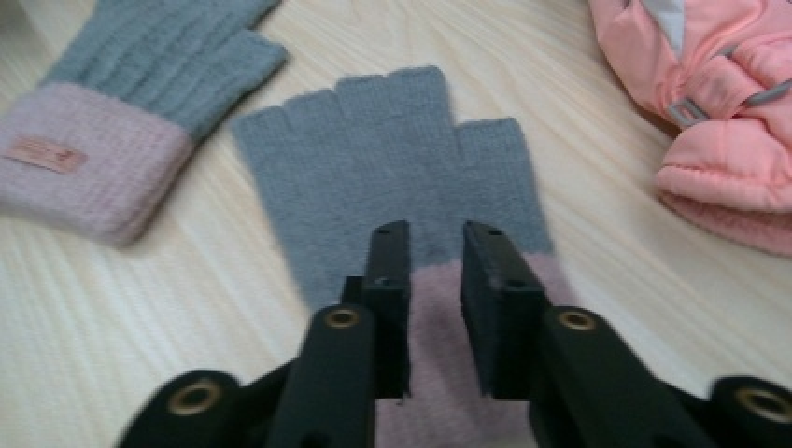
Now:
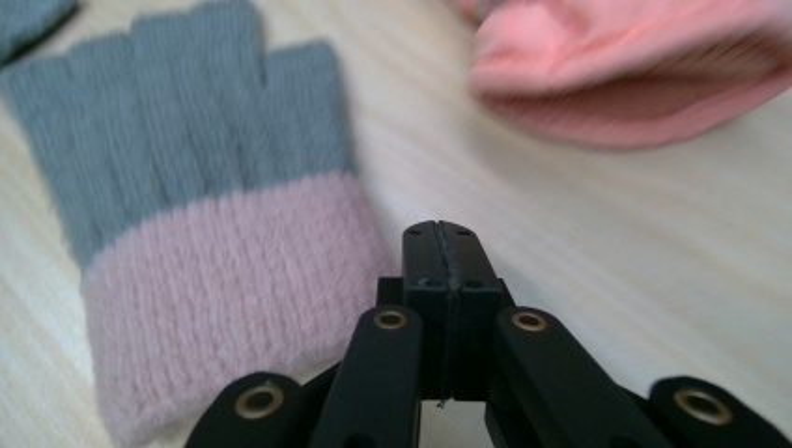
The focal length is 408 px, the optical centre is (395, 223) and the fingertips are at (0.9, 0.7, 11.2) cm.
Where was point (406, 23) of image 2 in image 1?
[583, 106]
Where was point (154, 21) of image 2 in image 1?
[357, 82]
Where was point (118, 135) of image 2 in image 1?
[343, 192]
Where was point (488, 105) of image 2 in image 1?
[669, 199]
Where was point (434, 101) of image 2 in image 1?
[610, 187]
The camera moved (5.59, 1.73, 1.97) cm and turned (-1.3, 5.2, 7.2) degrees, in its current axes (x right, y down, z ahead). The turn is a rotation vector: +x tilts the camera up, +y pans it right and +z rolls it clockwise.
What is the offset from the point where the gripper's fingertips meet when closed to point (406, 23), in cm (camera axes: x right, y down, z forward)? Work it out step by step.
In image 1: (583, 106)
Lens distortion: small
Without the rotation = (583, 106) rotated by (1.3, -5.2, -7.2) degrees = (525, 80)
Parallax in x = 525 - 406 = 119 px
Pixels from centre = 525 - 395 = 130 px
Depth = (focal length · move right - pixels from centre · move ahead) / parallax = (408 · 5.59 - 130 · 1.97) / 119 = (2280.72 - 256.1) / 119 = 2024.62 / 119 = 17.0 cm
Right of the camera = (x - centre x) · depth / focal length = (406 - 395) · 17.0 / 408 = 0.5 cm
Down from the camera = (y - centre y) · depth / focal length = (23 - 223) · 17.0 / 408 = -8.3 cm
Offset = (right, down, depth) - fingertips = (0.5, -8.3, 17.0) - (0.9, 0.7, 11.2) = (-0.4, -9.0, 5.8) cm
Between the fingers? no
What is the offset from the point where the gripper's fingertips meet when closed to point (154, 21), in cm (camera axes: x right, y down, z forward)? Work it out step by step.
In image 1: (357, 82)
Lens distortion: small
Without the rotation = (357, 82) rotated by (1.3, -5.2, -7.2) degrees = (300, 78)
Parallax in x = 300 - 154 = 146 px
Pixels from centre = 300 - 395 = -95 px
Depth = (focal length · move right - pixels from centre · move ahead) / parallax = (408 · 5.59 - (-95) · 1.97) / 146 = (2280.72 - (-187.15)) / 146 = 2467.87 / 146 = 16.9 cm
Right of the camera ≈ -10.1 cm
Down from the camera ≈ -8.5 cm
Offset = (right, down, depth) - fingertips = (-10.1, -8.5, 16.9) - (0.9, 0.7, 11.2) = (-11.0, -9.2, 5.7) cm
Between the fingers? no
